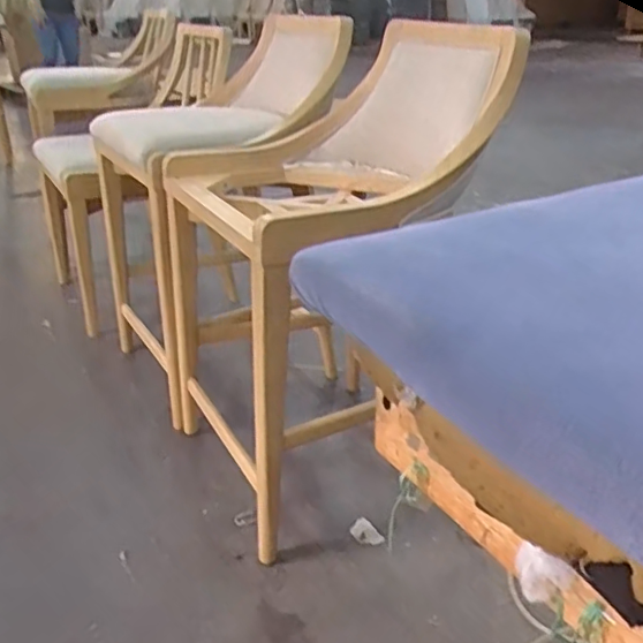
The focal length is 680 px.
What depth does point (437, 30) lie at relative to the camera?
4.111ft

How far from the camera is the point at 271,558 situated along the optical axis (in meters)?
1.161

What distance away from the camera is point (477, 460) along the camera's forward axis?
31.3 centimetres

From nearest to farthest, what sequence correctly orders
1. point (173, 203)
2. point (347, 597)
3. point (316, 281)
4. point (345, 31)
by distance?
1. point (316, 281)
2. point (347, 597)
3. point (173, 203)
4. point (345, 31)

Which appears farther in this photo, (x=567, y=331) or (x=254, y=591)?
(x=254, y=591)

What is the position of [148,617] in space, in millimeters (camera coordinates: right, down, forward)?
(-272, 464, 1067)

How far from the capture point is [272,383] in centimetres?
102.2

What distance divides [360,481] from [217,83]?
110.1 centimetres

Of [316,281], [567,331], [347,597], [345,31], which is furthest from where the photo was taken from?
[345,31]

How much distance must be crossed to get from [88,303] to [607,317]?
5.615 feet

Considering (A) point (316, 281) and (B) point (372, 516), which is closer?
(A) point (316, 281)

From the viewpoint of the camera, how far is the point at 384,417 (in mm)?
404

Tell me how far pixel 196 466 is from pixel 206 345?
0.906 ft

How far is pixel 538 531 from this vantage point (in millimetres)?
288

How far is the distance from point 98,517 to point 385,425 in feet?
3.537

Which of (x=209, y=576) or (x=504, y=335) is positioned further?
(x=209, y=576)

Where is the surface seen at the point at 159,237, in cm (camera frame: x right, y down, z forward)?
(-29.0, -14.9, 121.5)

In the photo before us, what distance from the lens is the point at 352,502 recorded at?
1.279m

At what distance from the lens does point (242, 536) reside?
4.021 feet

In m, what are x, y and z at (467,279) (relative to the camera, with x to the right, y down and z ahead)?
(0.070, -0.020, 0.327)

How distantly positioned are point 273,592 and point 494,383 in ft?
3.111

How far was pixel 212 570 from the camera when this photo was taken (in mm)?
1154

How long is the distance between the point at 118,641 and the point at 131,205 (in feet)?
3.075
